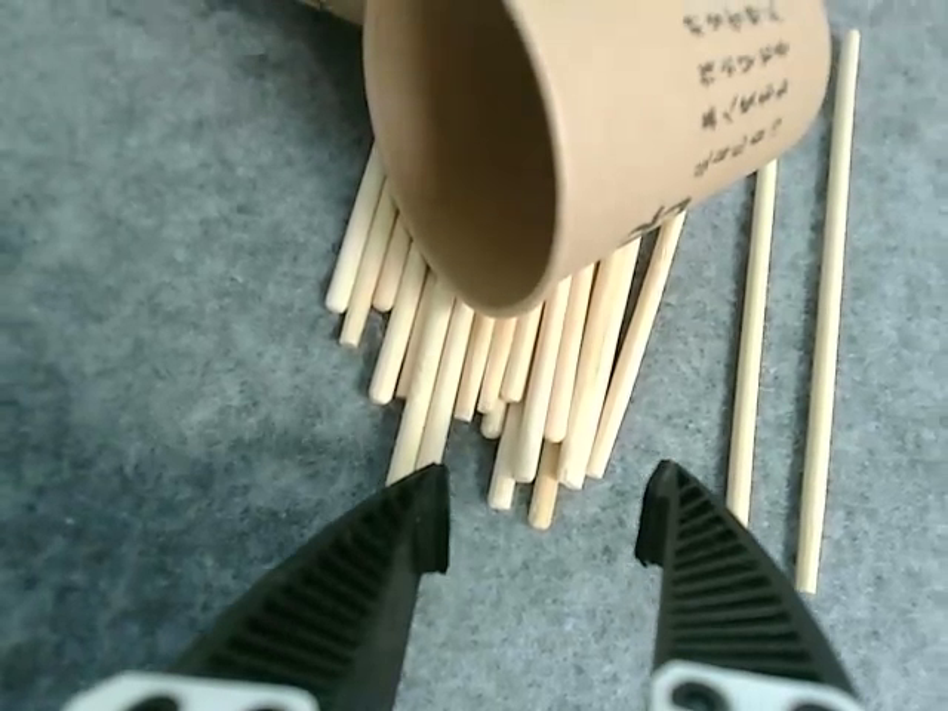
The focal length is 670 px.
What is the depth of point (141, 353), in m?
0.16
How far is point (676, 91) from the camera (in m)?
0.12
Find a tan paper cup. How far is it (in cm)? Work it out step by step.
Pixel: (505, 166)
Endpoints: (382, 157), (772, 157)
Apparent size = 772 - 382 = 390 px
Real size ≈ 9.6 cm
Depth = focal length * real size / apparent size = 670 * 9.6 / 390 = 16.5 cm
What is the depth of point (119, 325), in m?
0.16
